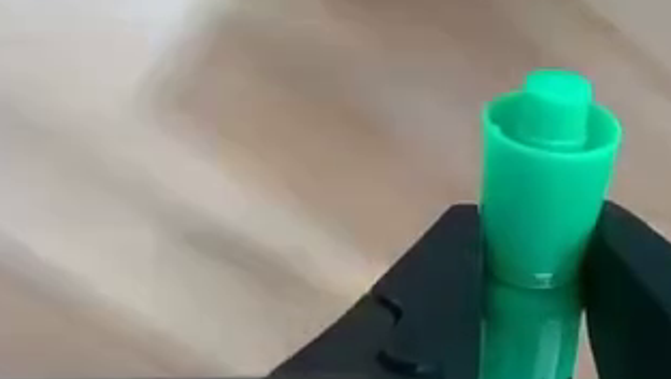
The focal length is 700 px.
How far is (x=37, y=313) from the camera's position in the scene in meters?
0.20

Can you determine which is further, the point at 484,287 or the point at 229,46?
the point at 229,46

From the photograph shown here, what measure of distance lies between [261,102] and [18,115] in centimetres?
5.6

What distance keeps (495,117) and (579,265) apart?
0.02m

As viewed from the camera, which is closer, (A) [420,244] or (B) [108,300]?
(A) [420,244]

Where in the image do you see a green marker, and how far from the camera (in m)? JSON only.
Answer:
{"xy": [543, 184], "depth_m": 0.083}

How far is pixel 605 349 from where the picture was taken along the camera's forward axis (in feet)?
0.28

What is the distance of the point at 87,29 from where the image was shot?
0.527 feet

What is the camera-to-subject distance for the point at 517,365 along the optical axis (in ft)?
0.31

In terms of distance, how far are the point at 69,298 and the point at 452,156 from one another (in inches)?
4.17

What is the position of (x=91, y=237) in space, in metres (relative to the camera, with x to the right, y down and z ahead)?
(-0.058, 0.011, 0.187)

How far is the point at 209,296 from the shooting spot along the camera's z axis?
189 mm

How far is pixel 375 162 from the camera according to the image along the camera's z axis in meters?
0.16

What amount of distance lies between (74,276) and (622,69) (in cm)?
14.4

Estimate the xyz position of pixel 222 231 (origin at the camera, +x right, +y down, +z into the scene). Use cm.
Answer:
(-2.6, 1.0, 18.0)

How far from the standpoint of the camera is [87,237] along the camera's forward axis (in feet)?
0.61

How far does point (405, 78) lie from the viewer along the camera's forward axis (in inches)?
6.01

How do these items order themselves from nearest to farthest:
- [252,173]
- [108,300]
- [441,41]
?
[441,41] < [252,173] < [108,300]
